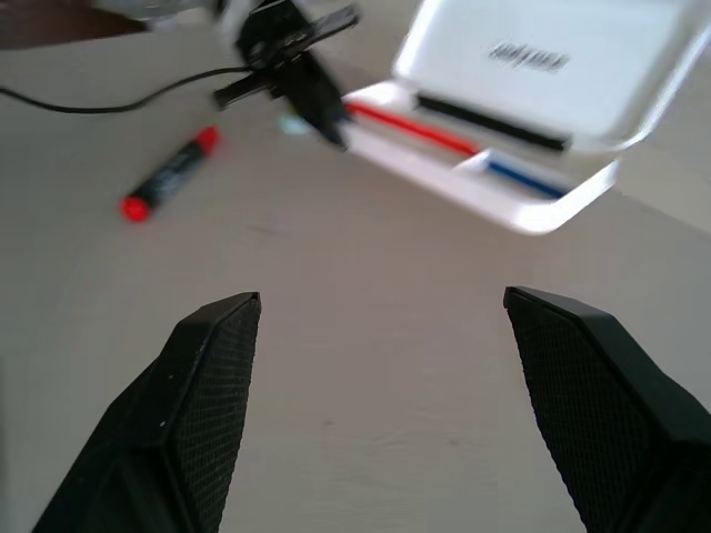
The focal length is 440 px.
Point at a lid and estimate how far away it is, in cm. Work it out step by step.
Position in the image: (579, 69)
Edge pixels: (394, 71), (687, 71)
Span in the image = 687 − 394 = 293 px
Real span ≈ 20.9 cm
Depth = focal length × real span ÷ span in the image = 440 × 20.9 ÷ 293 = 31.4 cm
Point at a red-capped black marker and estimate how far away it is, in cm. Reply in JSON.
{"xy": [163, 182], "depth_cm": 31.7}
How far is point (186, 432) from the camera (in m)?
0.062
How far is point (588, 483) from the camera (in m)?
0.070
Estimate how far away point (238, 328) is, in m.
0.086
